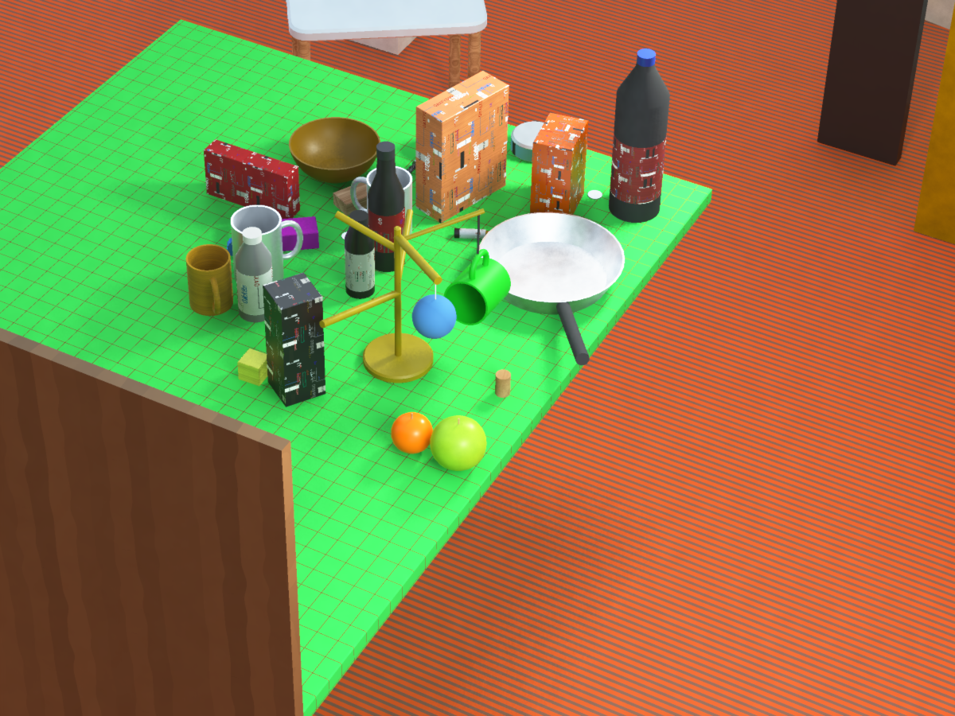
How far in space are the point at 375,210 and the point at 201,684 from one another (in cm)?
94.5

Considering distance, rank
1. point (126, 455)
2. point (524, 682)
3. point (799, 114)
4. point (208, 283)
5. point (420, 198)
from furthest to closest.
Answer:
point (799, 114) > point (524, 682) > point (420, 198) > point (208, 283) > point (126, 455)

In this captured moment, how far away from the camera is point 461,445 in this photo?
331.8cm

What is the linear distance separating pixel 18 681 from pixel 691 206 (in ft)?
4.618

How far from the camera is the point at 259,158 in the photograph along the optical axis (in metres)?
3.807

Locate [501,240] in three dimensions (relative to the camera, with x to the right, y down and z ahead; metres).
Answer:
(0.040, -0.195, 3.761)

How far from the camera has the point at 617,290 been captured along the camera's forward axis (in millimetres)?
3704

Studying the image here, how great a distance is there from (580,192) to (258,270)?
627 millimetres

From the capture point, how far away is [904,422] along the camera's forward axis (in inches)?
185.14

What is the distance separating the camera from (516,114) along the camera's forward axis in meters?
5.532

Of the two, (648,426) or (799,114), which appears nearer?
(648,426)

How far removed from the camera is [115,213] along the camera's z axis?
3837 millimetres

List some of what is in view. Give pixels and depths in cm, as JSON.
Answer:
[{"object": "bottle", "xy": [639, 142], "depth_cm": 373.8}, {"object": "box", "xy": [294, 339], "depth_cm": 339.4}]

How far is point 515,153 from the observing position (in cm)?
397.6

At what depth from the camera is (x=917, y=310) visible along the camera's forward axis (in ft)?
16.349

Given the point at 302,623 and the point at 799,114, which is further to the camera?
the point at 799,114

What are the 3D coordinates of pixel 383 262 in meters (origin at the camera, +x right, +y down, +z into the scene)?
(-0.154, -0.158, 3.716)

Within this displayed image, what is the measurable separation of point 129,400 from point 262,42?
313.9 cm
